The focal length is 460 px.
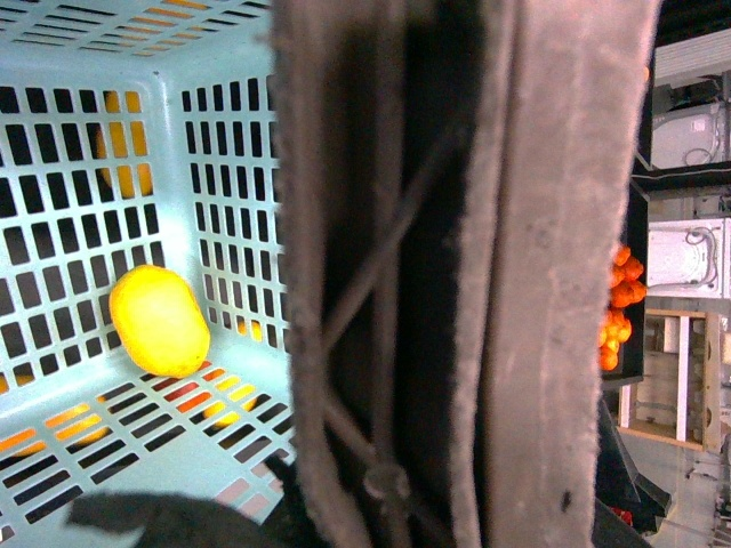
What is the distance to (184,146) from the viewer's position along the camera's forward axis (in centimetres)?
30.2

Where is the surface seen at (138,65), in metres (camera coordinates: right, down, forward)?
(-0.136, -0.130, 0.272)

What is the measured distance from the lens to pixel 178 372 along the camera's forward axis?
311 mm

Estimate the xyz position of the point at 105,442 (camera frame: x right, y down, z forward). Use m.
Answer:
(-0.153, 0.095, 0.266)

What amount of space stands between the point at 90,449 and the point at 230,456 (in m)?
0.084

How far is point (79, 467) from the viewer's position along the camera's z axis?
0.248m

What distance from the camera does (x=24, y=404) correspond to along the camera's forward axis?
276 mm

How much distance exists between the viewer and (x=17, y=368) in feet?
0.900

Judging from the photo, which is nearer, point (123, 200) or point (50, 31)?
point (50, 31)

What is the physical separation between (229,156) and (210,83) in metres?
0.044

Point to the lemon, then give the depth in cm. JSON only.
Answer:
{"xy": [161, 321], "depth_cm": 29.7}

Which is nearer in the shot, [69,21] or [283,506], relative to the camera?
[283,506]

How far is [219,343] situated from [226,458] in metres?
0.110

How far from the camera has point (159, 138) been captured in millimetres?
301

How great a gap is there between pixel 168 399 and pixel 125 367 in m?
0.046

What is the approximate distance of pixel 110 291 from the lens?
0.304 meters

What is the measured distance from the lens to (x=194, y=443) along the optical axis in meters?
0.262

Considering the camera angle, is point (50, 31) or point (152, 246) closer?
point (50, 31)
